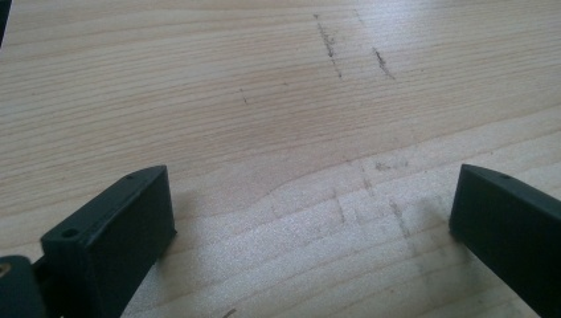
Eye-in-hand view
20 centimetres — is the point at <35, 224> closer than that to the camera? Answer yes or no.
yes
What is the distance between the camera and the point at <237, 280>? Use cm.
The depth is 9.0 centimetres.
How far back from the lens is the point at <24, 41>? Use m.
0.138 metres.
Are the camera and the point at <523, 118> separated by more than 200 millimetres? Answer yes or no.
no
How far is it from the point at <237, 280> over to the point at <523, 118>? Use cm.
It comes to 12.8 centimetres.
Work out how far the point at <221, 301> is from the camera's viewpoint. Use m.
I'd estimate 0.088 metres.
